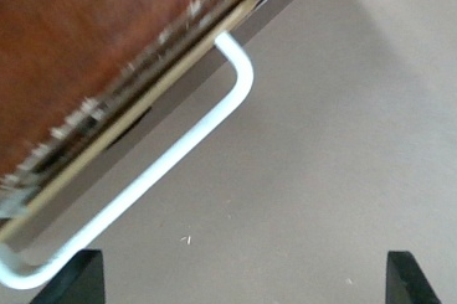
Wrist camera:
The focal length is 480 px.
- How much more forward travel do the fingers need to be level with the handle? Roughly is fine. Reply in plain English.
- 7 cm.
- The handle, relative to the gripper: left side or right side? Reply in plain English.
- The answer is left.
